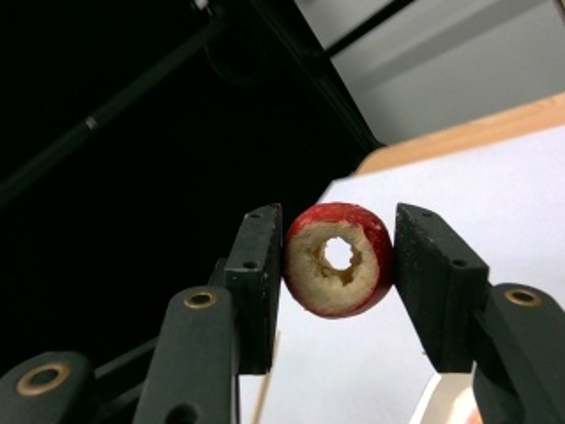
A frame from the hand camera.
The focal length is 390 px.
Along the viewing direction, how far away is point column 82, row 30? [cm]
114.5 cm
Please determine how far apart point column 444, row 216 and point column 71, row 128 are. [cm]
109.0 cm
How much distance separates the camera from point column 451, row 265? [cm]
6.7 cm
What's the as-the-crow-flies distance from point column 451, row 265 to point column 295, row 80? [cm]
145.1 cm
